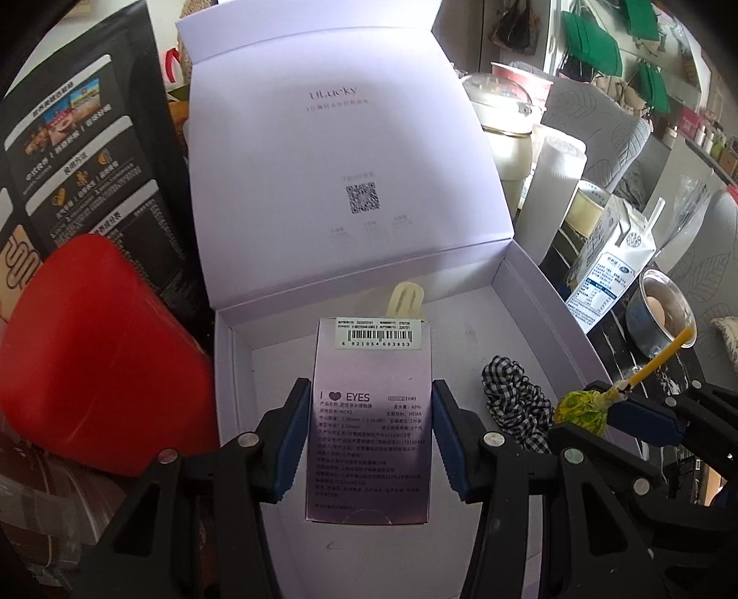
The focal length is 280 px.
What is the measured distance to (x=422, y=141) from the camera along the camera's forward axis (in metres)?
0.17

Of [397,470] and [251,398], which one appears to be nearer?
[397,470]

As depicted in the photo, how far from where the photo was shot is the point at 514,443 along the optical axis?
72 millimetres

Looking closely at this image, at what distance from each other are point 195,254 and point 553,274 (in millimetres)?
329

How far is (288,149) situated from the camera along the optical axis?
0.520 ft

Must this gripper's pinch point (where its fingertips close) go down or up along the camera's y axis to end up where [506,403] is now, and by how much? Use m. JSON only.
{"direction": "down", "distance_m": 0.022}

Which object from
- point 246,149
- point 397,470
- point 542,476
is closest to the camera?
point 542,476

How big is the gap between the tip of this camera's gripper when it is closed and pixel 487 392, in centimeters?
8.5

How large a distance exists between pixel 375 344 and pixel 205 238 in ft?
0.42

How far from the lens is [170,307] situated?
0.17 metres

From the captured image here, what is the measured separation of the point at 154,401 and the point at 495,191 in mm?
245

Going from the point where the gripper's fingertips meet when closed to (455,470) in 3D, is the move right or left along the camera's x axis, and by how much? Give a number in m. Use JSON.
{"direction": "right", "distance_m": 0.027}

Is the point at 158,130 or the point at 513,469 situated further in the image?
the point at 158,130

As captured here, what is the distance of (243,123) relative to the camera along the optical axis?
15.1 cm

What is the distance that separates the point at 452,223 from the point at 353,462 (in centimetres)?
15.8

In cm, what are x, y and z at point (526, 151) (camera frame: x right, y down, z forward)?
(14.2, -14.3, 19.4)

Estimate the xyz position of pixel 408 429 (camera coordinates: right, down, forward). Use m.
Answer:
(0.016, 0.046, 0.104)

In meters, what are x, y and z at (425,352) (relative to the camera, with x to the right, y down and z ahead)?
(0.024, 0.017, 0.116)

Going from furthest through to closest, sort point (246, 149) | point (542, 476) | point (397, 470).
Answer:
1. point (246, 149)
2. point (397, 470)
3. point (542, 476)

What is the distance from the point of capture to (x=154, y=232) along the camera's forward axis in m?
0.14

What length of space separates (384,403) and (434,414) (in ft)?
0.07

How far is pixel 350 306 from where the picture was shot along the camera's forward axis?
199 millimetres

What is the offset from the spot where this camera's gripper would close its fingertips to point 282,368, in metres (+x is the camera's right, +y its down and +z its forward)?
(-0.062, 0.007, 0.066)

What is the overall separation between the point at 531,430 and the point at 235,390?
184 mm

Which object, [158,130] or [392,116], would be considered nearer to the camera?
[158,130]

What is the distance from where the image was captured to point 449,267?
0.20 meters

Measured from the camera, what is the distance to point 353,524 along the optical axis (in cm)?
8.8
